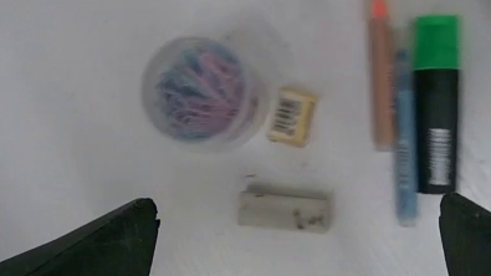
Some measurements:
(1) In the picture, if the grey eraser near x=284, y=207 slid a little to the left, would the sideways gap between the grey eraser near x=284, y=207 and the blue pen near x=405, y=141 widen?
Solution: yes
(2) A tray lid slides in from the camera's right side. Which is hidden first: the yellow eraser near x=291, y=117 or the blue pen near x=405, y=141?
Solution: the blue pen
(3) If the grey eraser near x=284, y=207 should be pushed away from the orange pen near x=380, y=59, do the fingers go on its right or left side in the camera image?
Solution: right
